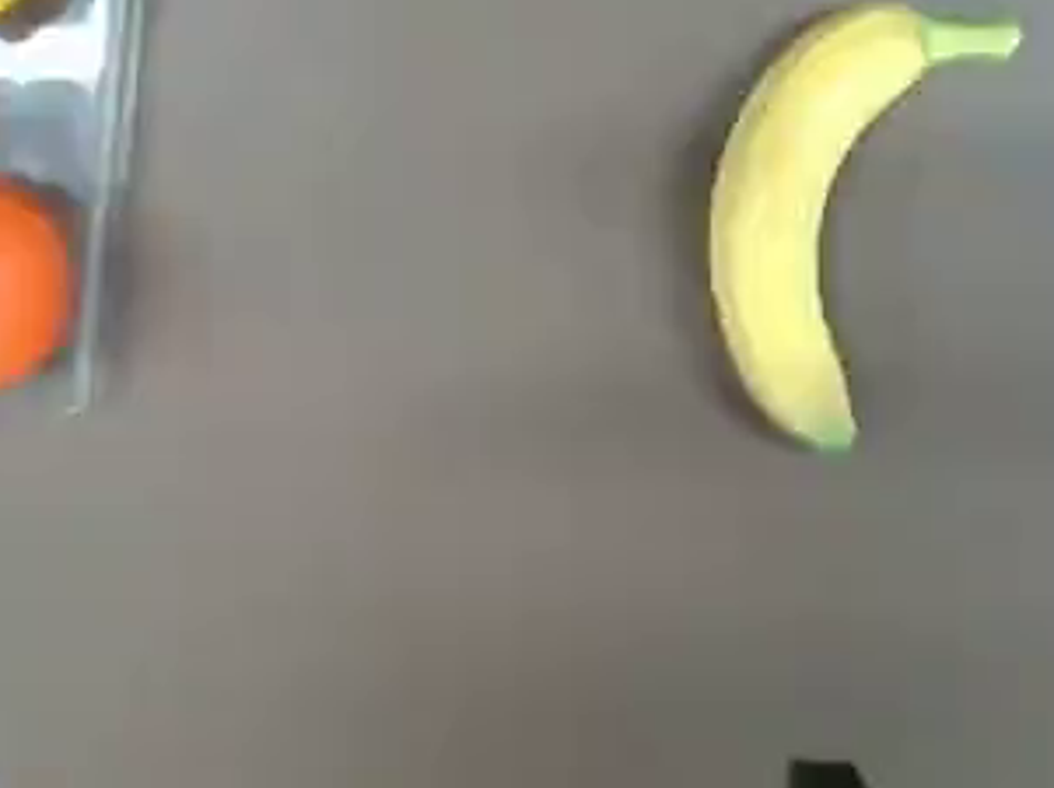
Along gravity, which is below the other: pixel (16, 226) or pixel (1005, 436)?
pixel (1005, 436)
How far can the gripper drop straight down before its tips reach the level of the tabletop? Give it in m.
around 0.371 m
